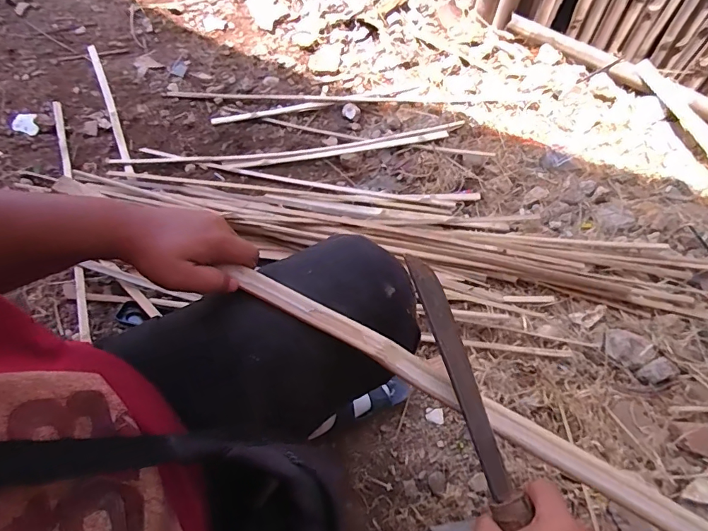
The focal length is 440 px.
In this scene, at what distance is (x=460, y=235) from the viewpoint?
96.7 cm

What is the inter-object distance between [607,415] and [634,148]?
0.71m

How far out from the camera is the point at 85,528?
0.26m

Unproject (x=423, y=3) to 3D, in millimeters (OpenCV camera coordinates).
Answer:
(214, -806, 1358)

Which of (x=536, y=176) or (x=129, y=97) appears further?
(x=129, y=97)

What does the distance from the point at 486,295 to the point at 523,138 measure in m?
0.49

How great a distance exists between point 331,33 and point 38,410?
1.35m

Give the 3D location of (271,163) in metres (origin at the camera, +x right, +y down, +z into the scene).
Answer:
(-0.209, -0.260, 1.125)

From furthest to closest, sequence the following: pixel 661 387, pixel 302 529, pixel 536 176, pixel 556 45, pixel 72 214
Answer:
pixel 556 45, pixel 536 176, pixel 661 387, pixel 72 214, pixel 302 529

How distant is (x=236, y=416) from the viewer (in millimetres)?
430

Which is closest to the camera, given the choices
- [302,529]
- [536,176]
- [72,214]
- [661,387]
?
[302,529]

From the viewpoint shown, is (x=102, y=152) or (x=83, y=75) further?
(x=83, y=75)

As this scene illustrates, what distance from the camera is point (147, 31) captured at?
139.0cm

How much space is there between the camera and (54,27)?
4.576 feet

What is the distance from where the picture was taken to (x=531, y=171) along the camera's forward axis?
1093 mm

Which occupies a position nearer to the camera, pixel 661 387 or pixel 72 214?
pixel 72 214

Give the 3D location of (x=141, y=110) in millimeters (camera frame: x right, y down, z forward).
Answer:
(-580, -423, 1208)

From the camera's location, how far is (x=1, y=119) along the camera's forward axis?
118.1cm

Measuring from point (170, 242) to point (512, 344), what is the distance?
0.66 m

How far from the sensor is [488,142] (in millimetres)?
1127

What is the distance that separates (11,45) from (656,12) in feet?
5.95

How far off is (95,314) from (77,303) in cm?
3.8

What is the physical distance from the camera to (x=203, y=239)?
1.402 feet
